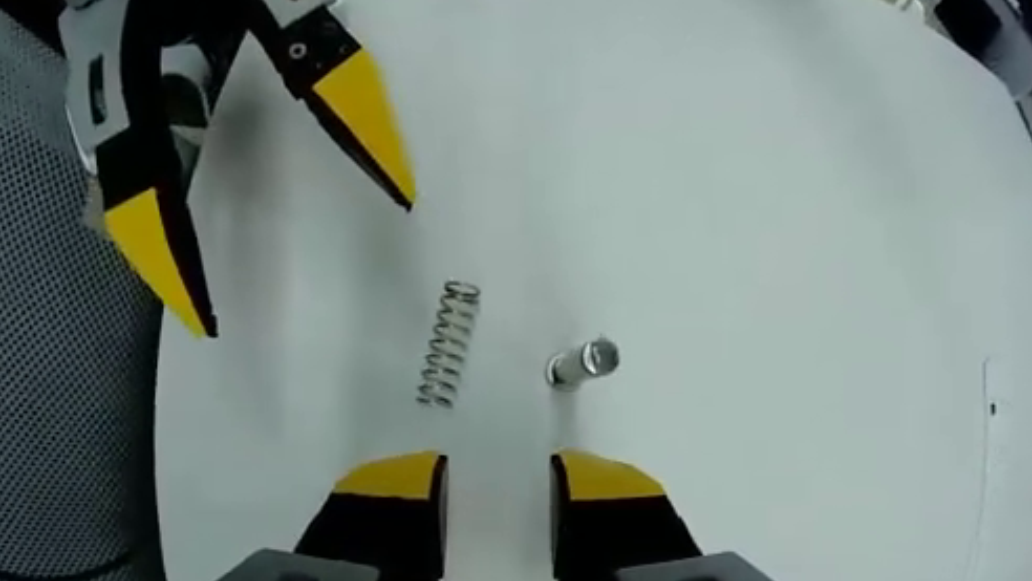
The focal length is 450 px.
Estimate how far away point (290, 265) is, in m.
0.196
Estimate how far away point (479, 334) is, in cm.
18.5
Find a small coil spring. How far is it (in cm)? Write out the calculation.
Position in the image: (458, 303)
Edges: (433, 405), (464, 281)
Apparent span = √((464 − 433)² + (405 − 281)²) = 128 px
Real span ≈ 5.3 cm
Depth = focal length × real span ÷ apparent span = 450 × 5.3 ÷ 128 = 18.6 cm
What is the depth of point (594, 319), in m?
0.187
